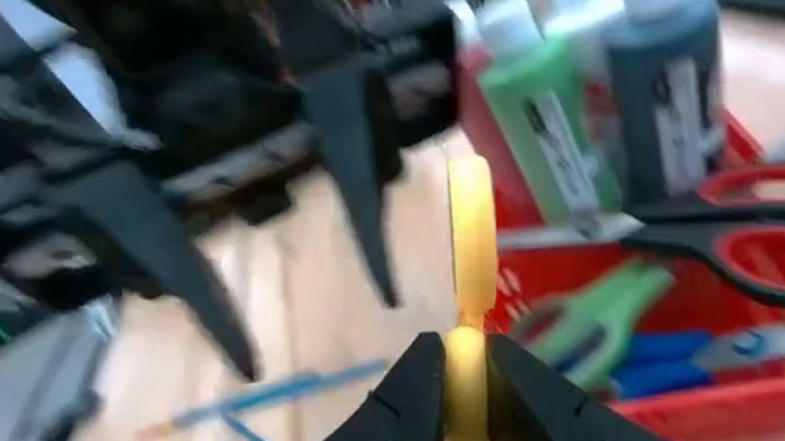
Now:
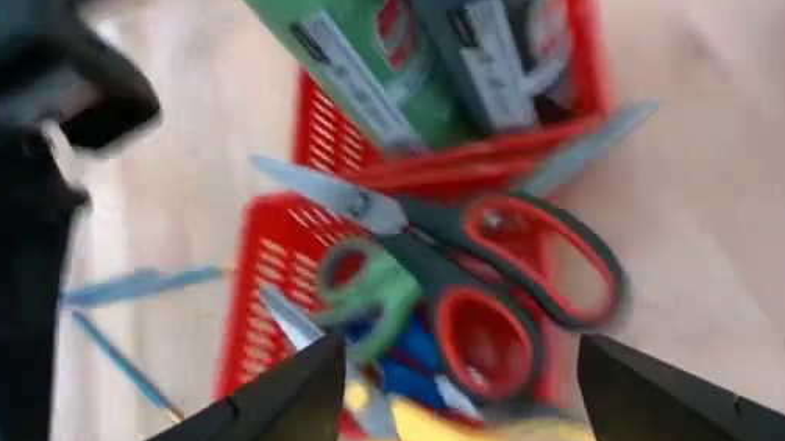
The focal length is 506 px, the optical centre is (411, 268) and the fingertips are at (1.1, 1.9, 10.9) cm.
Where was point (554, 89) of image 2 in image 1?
[721, 154]
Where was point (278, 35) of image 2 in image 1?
[505, 117]
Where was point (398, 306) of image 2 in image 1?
[623, 319]
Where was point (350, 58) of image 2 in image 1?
[563, 129]
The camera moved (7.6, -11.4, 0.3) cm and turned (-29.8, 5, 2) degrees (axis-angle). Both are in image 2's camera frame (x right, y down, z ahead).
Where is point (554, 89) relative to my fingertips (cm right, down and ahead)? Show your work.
Match in image 1: (721, 154)
Lens distortion: small
Corrected for the turn = (721, 154) rotated by (29.8, -5, -2) degrees = (738, -191)
Shift in y = -191 - 89 = -280 px
Pixels from centre = -191 - 268 = -459 px
Depth = (focal length × move down - pixels from centre × move ahead) / shift = (506 × (-11.4) - (-459) × 0.3) / (-280) = (-5768.4 - (-137.7)) / (-280) = -5630.7 / (-280) = 20.1 cm
Right of the camera = (x - centre x) × depth / focal length = (554 - 411) × 20.1 / 506 = 5.7 cm
Down from the camera = (y - centre y) × depth / focal length = (89 - 268) × 20.1 / 506 = -7.1 cm
Offset = (right, down, depth) - fingertips = (5.7, -7.1, 20.1) - (1.1, 1.9, 10.9) = (4.6, -9.0, 9.2) cm
Is that point where the fingertips would close? no
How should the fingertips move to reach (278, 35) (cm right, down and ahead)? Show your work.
Match in image 1: (505, 117)
Lens distortion: small
Corrected for the turn = (505, 117) rotated by (29.8, -5, -2) degrees = (473, -262)
Shift in y = -262 - 35 = -297 px
Pixels from centre = -262 - 268 = -530 px
Depth = (focal length × move down - pixels from centre × move ahead) / shift = (506 × (-11.4) - (-530) × 0.3) / (-297) = (-5768.4 - (-159)) / (-297) = -5609.4 / (-297) = 18.9 cm
Right of the camera = (x - centre x) × depth / focal length = (278 - 411) × 18.9 / 506 = -5.0 cm
Down from the camera = (y - centre y) × depth / focal length = (35 - 268) × 18.9 / 506 = -8.7 cm
Offset = (right, down, depth) - fingertips = (-5.0, -8.7, 18.9) - (1.1, 1.9, 10.9) = (-6.1, -10.6, 8.0) cm
Is that point where the fingertips would close? no
